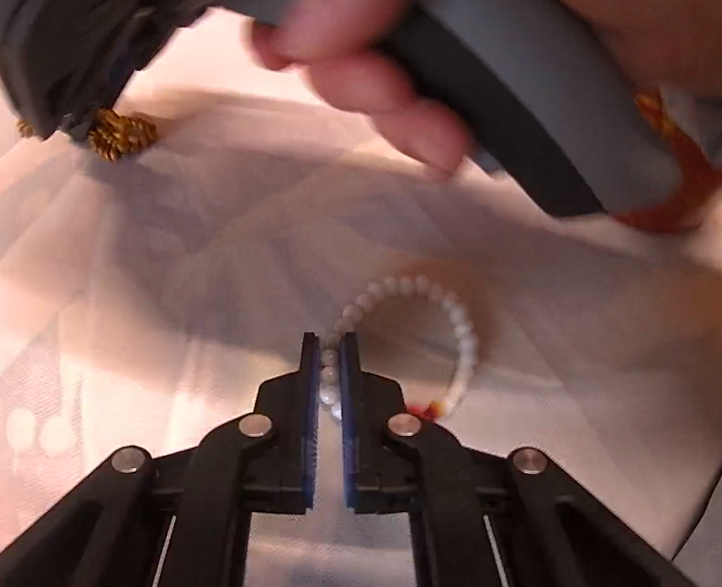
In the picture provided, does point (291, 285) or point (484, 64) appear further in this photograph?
point (291, 285)

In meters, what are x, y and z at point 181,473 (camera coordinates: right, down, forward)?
(-0.035, 0.037, 0.070)

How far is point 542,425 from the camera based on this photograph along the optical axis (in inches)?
5.33

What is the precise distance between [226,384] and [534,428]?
10.8cm

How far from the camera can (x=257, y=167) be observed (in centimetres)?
16.0

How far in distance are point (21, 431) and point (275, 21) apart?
5.94 inches

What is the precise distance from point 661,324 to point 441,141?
0.167 m

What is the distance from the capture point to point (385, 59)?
0.072 meters

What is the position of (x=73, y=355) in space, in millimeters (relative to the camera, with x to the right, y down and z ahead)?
(-99, 25, 115)

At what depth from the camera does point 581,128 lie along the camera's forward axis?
0.222ft

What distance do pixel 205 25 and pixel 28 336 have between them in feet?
0.680

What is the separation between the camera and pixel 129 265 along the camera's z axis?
13.3 centimetres

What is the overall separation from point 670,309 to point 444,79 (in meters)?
0.185

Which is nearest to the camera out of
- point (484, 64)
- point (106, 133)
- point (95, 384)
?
point (484, 64)

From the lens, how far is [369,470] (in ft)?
0.247

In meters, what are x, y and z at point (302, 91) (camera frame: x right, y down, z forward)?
(-0.028, -0.101, 0.184)

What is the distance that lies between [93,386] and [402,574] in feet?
0.388

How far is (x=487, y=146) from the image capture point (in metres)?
0.083

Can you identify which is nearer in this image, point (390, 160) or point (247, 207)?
point (247, 207)

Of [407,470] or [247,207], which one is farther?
[247,207]

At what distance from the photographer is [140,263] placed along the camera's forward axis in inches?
5.27

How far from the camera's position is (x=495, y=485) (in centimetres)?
7.0

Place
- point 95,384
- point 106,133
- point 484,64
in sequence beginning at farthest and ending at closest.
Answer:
point 106,133
point 95,384
point 484,64
